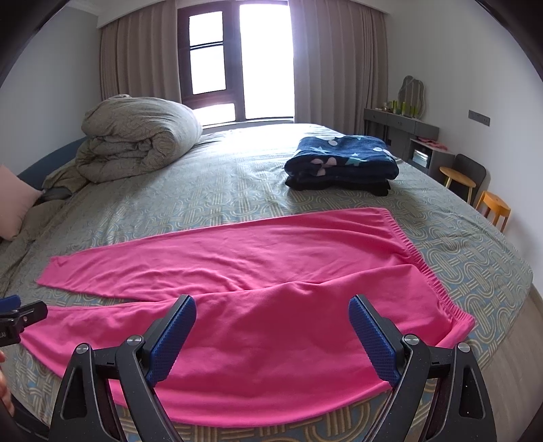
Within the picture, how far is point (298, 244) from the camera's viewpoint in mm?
349

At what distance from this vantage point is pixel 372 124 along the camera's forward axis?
225.5 cm

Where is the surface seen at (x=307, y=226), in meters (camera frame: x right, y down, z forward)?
(0.065, -0.023, 0.384)

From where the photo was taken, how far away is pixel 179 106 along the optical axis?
92.1 cm

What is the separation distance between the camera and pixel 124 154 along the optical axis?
0.758 meters

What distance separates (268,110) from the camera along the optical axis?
2159 millimetres

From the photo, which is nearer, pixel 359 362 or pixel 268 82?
pixel 359 362

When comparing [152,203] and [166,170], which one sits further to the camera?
[166,170]

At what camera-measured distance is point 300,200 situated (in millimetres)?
472

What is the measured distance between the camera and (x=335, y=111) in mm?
2098

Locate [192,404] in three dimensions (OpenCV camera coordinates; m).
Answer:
(-0.082, 0.169, 0.154)

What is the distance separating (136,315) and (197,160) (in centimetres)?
74.7

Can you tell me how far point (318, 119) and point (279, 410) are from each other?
2.567 meters

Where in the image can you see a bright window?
[238, 60]

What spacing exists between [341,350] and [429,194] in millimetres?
565

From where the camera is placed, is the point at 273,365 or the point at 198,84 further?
the point at 198,84

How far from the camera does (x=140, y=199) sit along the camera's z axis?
0.576m

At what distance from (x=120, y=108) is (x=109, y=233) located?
68.2cm
